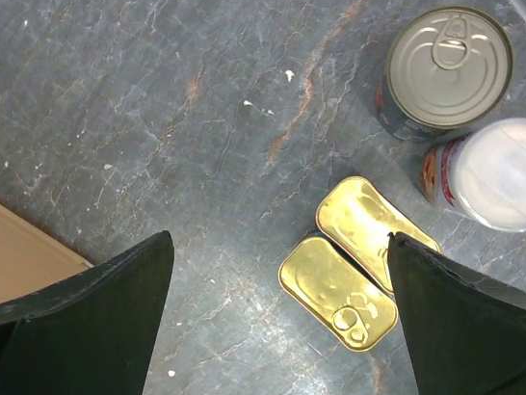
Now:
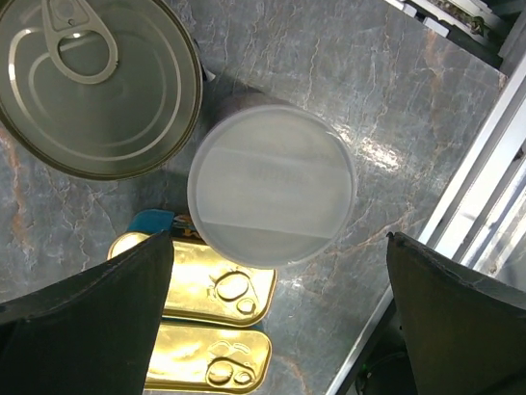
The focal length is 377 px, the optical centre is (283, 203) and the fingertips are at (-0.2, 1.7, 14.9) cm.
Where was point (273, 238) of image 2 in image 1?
[497, 202]
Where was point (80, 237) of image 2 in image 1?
[304, 174]
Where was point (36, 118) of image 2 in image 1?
[401, 72]
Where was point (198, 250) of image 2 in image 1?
[394, 217]
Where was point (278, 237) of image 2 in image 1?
[501, 203]
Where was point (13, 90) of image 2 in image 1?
[401, 53]
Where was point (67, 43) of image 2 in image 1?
[445, 43]
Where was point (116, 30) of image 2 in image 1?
[474, 48]
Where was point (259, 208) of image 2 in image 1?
[501, 178]
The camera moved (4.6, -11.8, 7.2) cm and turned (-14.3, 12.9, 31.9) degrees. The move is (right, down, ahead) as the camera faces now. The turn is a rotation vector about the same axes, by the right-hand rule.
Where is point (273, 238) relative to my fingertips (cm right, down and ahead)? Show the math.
In image 1: (497, 202)
Lens distortion: small
Corrected for the turn = (497, 202) rotated by (14.3, -12.9, -31.9) degrees = (353, 25)
Shift in y = 25 - 238 = -213 px
Pixels from centre = 25 - 203 = -178 px
Depth = (focal length × move down - pixels from centre × move ahead) / shift = (377 × (-11.8) - (-178) × 7.2) / (-213) = (-4448.6 - (-1281.6)) / (-213) = -3167 / (-213) = 14.9 cm
Right of the camera = (x - centre x) × depth / focal length = (273 - 283) × 14.9 / 377 = -0.4 cm
Down from the camera = (y - centre y) × depth / focal length = (238 - 203) × 14.9 / 377 = 1.4 cm
From the fingertips = (right, down, depth) - fingertips = (-0.4, 1.4, 14.9) - (-0.2, 1.7, 14.9) = (-0.2, -0.3, 0.0) cm
If I closed now, would that point be between the fingertips? yes
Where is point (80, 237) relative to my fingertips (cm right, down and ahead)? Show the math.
In image 1: (304, 174)
Lens distortion: small
Corrected for the turn = (304, 174) rotated by (14.3, -12.9, -31.9) degrees = (174, 96)
Shift in y = 96 - 237 = -141 px
Pixels from centre = 96 - 203 = -107 px
Depth = (focal length × move down - pixels from centre × move ahead) / shift = (377 × (-11.8) - (-107) × 7.2) / (-141) = (-4448.6 - (-770.4)) / (-141) = -3678.2 / (-141) = 26.1 cm
Right of the camera ≈ -14.2 cm
Down from the camera ≈ 2.4 cm
From the fingertips = (right, down, depth) - fingertips = (-14.2, 2.4, 26.1) - (-0.2, 1.7, 14.9) = (-14.0, 0.7, 11.2) cm
If I closed now, would that point be between the fingertips? no
